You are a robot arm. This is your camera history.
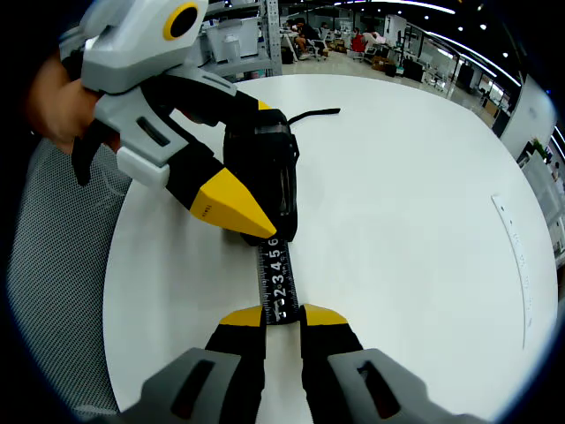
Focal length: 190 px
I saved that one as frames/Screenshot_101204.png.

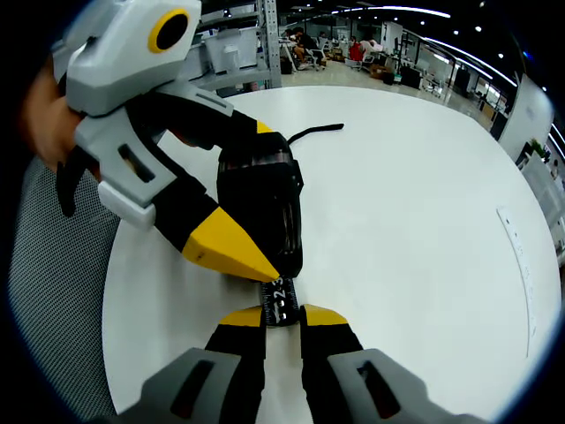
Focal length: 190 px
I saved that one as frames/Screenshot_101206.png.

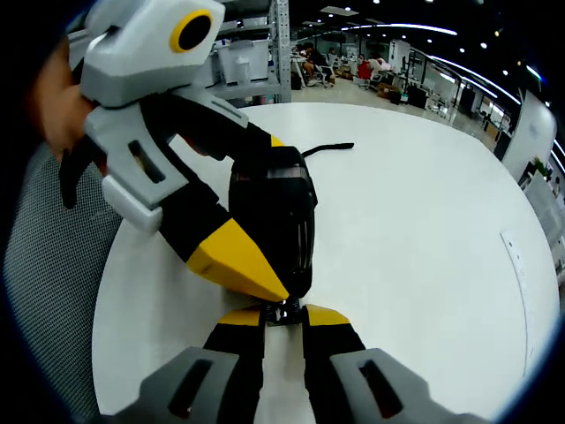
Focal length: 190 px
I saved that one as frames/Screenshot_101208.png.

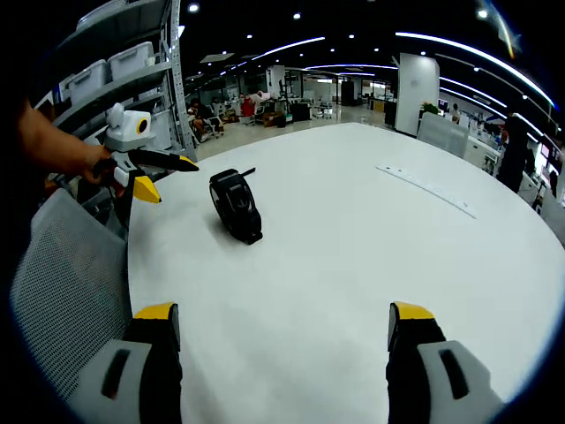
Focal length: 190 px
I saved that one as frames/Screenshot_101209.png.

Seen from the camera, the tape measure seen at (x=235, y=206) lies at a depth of 23.2 cm.
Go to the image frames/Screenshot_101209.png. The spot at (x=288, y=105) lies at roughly 424.3 cm from the camera.
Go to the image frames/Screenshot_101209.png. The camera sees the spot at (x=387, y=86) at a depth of 394.6 cm.
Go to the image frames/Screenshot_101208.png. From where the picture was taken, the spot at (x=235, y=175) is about 9.2 cm away.
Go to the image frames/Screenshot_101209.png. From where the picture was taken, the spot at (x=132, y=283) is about 20.0 cm away.
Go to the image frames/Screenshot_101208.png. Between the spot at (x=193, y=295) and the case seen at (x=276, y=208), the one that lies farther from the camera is the spot at (x=193, y=295).
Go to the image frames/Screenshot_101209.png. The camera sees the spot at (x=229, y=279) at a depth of 21.0 cm.
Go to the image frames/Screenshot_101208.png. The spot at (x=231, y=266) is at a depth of 6.9 cm.
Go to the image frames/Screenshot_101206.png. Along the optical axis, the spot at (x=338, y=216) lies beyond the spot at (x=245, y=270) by 7.9 cm.
